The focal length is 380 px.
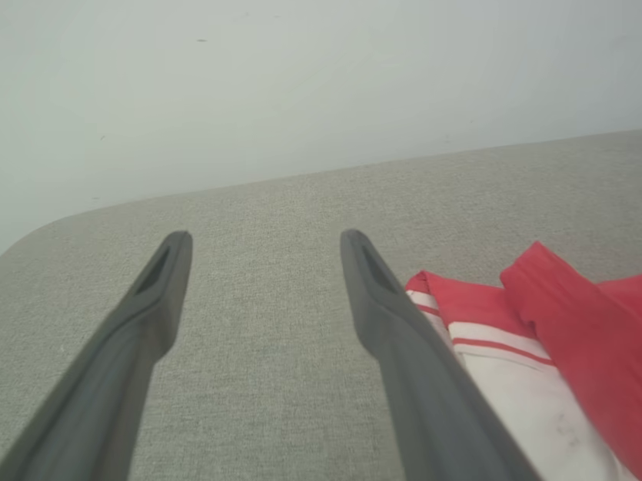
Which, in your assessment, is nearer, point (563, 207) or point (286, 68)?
point (563, 207)

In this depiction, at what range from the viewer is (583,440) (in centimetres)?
17.5

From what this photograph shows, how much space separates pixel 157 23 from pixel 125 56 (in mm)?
74

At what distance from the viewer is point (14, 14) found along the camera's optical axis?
1.577 ft

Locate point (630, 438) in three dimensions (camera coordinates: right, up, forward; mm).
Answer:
(119, -77, 155)

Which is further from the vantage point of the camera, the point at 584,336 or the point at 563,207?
the point at 563,207

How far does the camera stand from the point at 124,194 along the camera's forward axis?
67.1cm

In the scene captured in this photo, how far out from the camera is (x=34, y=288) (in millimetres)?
333

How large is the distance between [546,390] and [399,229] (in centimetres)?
16.8

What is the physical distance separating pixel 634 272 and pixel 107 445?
12.34 inches

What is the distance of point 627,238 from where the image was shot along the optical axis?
0.945ft

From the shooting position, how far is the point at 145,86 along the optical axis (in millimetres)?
562

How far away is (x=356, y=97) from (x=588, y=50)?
14.46 inches

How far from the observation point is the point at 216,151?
63.4 cm

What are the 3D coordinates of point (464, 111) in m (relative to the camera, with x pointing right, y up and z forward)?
(0.239, 0.216, 0.634)

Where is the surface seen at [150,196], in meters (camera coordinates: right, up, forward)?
(-0.322, 0.084, 0.678)

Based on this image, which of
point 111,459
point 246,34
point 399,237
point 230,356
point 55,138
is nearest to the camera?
point 111,459

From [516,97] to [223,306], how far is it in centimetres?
59.9

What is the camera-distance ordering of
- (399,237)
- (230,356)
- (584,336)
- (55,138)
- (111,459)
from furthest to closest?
(55,138)
(399,237)
(230,356)
(584,336)
(111,459)

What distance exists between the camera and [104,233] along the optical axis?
15.94 inches

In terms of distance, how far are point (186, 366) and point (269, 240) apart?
138 mm

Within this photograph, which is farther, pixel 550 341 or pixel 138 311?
pixel 550 341

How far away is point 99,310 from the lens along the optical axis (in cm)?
29.1
